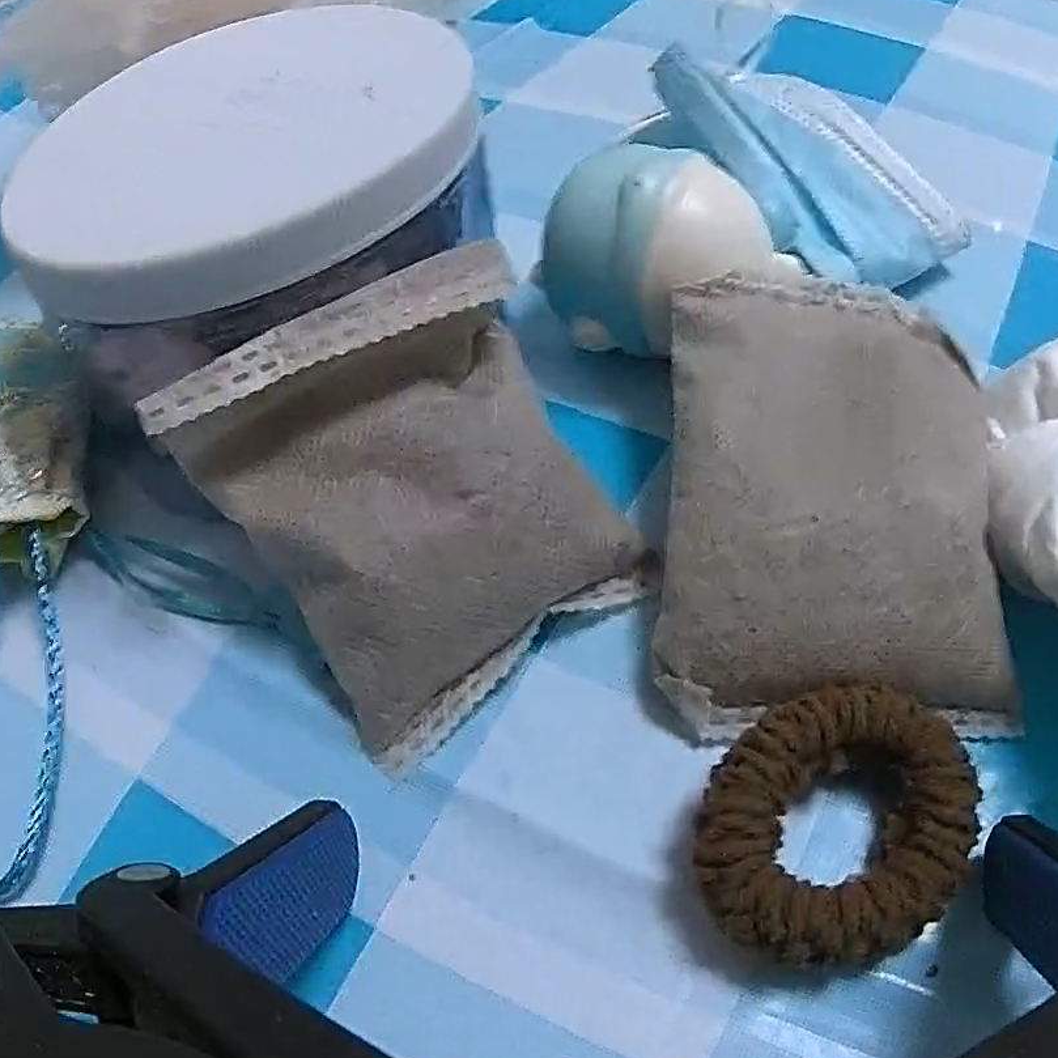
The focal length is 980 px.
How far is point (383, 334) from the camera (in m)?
0.149
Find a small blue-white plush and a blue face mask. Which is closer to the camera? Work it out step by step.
Small blue-white plush: at (645, 222), depth: about 17.9 cm
Blue face mask: at (835, 194), depth: about 21.1 cm
Compare the depths: 17.9 < 21.1
Closer: small blue-white plush
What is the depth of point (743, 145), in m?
0.209
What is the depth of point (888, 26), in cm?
32.0
